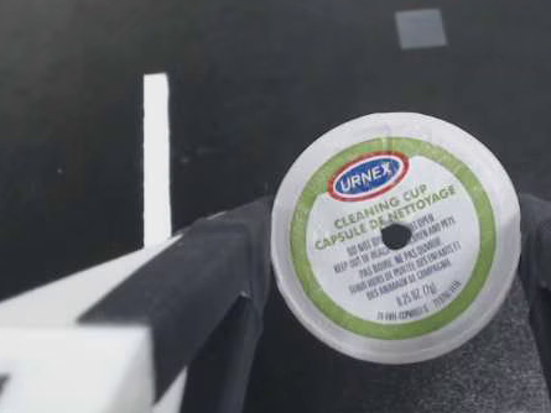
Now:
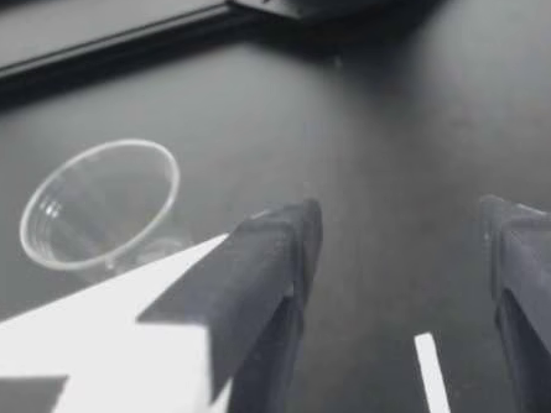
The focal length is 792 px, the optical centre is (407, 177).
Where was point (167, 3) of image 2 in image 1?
out of view
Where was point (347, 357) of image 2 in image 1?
[39, 94]
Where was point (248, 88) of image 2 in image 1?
out of view
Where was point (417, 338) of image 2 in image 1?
[147, 83]
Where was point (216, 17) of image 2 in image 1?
out of view
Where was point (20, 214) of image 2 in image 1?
out of view
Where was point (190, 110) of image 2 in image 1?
out of view
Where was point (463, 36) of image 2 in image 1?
out of view
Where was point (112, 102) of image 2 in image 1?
out of view
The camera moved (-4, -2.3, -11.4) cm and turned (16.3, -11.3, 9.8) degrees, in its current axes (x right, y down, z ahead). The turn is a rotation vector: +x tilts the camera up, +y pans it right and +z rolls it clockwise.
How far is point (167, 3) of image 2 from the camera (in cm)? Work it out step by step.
In image 1: out of view, so can't triangulate
Depth by eye ≈ 66.5 cm
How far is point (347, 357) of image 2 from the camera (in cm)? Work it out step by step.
In image 1: (39, 94)
Lens distortion: small
Without the rotation = (39, 94) rotated by (-16.3, 11.3, -9.8) degrees = (221, 367)
Disparity in x = 221 − 347 = -126 px
Pixels from centre = 221 − 407 = -186 px
Depth = (focal length × move right − pixels from centre × move ahead) ÷ disparity = (792 × (-4) − (-186) × (-11.4)) ÷ (-126) = (-3168 − 2120.4) ÷ (-126) = -5288.4 ÷ (-126) = 42.0 cm
